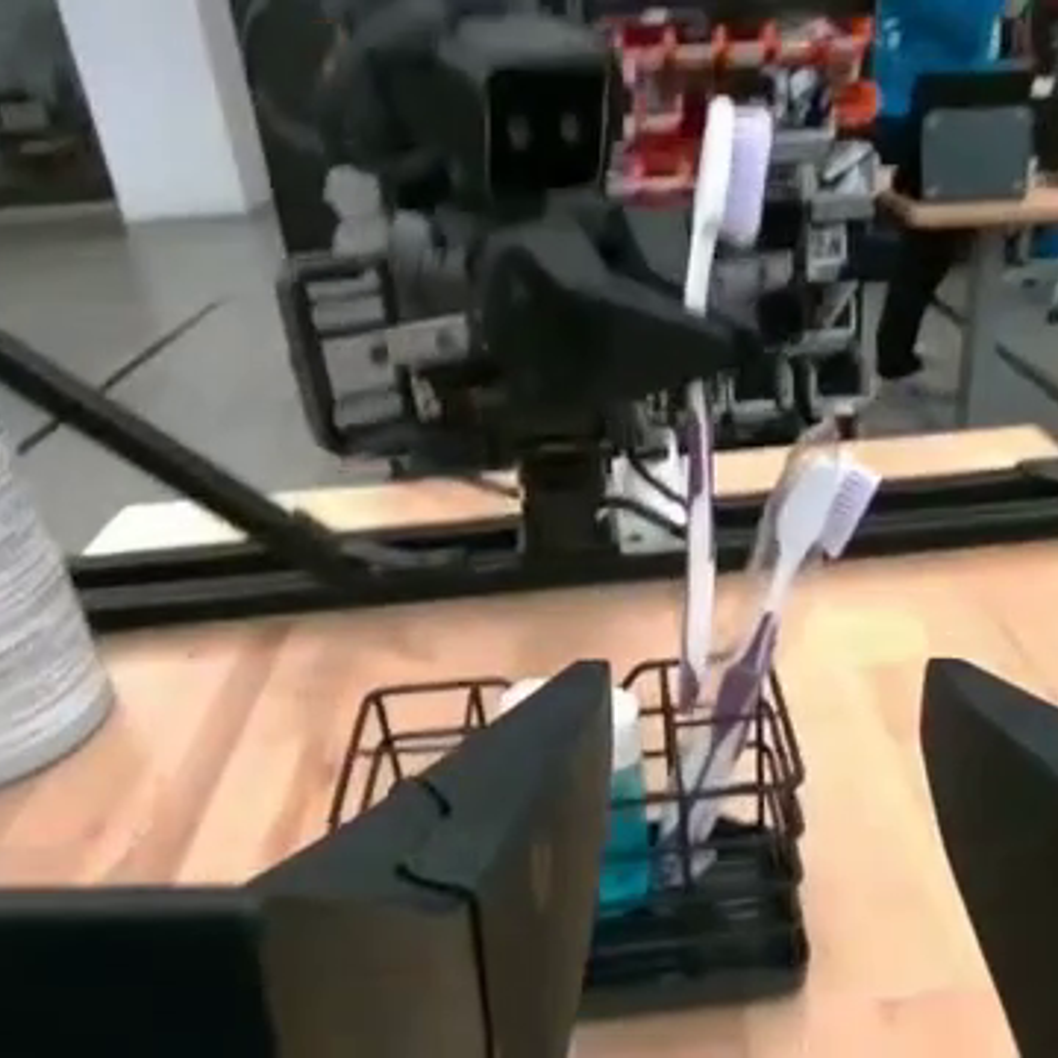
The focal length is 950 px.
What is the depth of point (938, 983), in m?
0.342
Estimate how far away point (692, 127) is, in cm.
197.5
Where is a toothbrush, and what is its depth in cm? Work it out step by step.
Position in the image: (830, 495)
Edge pixels: (692, 797), (843, 458)
Span in pixels = √((843 - 692)² + (797 - 458)²) = 371 px
True span ≈ 12.3 cm
Depth = focal length × true span / span in pixels = 950 × 12.3 / 371 = 31.5 cm
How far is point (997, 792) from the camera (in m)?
0.085
